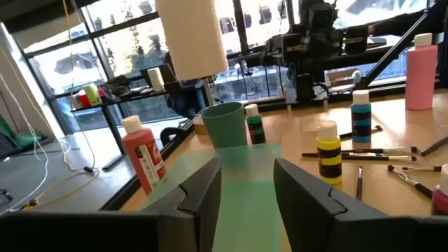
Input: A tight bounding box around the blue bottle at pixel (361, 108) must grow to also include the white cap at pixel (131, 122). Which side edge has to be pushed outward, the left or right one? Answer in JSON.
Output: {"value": "left"}
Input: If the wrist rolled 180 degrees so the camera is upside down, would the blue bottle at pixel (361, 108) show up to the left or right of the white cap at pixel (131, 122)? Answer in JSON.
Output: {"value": "left"}
